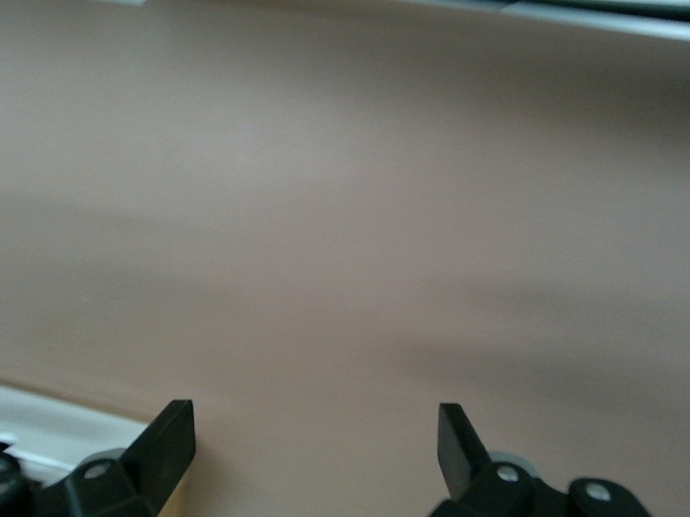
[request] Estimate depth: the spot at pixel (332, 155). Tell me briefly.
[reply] Its depth is about 47.2 cm.
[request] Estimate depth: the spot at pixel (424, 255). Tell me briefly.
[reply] Its depth is about 47.3 cm.
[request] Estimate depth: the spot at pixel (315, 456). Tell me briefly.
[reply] Its depth is about 52.1 cm.
